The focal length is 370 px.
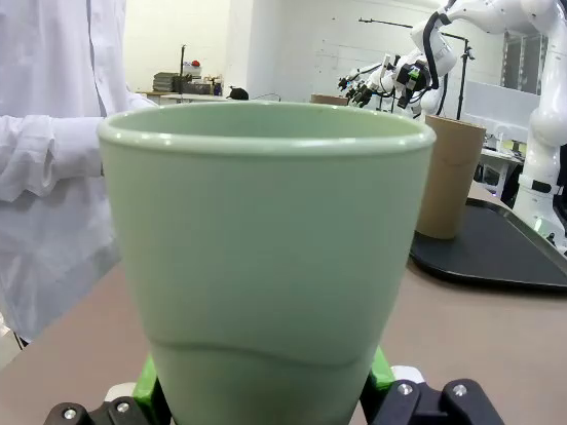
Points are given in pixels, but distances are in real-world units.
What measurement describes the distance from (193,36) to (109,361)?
15.701ft

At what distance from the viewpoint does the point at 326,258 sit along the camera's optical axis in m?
0.063

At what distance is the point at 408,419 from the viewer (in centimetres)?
8.1

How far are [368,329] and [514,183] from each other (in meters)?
2.530

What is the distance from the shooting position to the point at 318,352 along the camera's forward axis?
7.4 centimetres

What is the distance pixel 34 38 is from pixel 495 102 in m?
2.513

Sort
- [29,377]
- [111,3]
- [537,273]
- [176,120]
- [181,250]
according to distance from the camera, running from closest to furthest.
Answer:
1. [181,250]
2. [176,120]
3. [29,377]
4. [537,273]
5. [111,3]

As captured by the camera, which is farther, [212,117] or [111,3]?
[111,3]

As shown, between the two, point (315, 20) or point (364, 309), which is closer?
point (364, 309)

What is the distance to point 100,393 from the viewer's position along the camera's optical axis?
0.175 m

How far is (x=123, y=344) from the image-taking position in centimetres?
21.8

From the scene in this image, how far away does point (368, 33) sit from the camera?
442.1cm

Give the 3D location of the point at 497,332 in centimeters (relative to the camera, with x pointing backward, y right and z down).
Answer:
(-27.0, 18.3, 10.0)

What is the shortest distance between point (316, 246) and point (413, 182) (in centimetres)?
2.2

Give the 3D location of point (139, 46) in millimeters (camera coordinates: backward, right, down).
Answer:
(-4354, -1886, -2214)

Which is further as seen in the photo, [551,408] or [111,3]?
[111,3]

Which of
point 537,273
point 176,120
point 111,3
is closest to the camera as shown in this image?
point 176,120

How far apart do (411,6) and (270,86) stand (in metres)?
2.197

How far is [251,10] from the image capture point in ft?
12.414

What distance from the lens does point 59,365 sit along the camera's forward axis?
18.7cm

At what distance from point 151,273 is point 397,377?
3.09 inches

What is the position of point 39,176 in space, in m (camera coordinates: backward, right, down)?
(-0.392, -0.301, -0.047)

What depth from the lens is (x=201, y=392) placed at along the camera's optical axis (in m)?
0.080
